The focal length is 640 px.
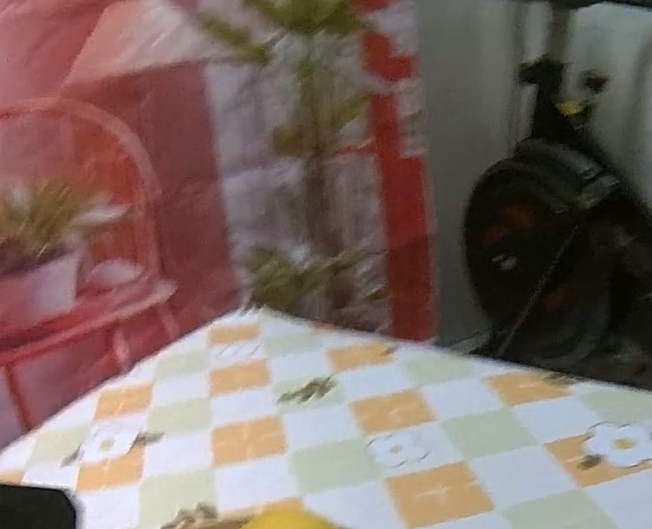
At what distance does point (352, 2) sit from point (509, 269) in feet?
2.258

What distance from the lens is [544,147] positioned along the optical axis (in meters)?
1.243

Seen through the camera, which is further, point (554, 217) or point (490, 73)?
point (490, 73)

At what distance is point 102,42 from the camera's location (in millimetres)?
917

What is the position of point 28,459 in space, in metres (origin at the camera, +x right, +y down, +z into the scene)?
(-0.260, 0.149, 0.493)

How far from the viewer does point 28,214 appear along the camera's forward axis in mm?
923

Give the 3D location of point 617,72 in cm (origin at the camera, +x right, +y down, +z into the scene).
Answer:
(64.6, -48.0, 135.5)

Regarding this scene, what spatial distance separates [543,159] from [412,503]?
1.026 metres

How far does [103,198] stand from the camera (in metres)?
0.975

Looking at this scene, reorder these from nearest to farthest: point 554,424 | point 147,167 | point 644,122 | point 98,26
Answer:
point 554,424
point 98,26
point 147,167
point 644,122

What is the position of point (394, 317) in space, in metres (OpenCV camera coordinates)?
(0.132, 0.102, 1.245)

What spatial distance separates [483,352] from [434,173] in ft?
1.536

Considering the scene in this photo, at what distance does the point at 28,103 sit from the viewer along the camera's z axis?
0.888 metres

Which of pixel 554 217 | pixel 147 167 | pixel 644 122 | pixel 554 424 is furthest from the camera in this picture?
pixel 644 122

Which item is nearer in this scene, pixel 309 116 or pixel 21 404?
pixel 21 404

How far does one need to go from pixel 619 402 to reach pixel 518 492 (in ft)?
0.446

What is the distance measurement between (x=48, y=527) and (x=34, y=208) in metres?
0.867

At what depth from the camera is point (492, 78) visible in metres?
1.599

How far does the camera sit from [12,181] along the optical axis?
90.1cm

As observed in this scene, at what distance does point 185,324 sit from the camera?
1082 millimetres

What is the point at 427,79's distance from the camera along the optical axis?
1.545 metres

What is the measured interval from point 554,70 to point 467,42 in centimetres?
41.5
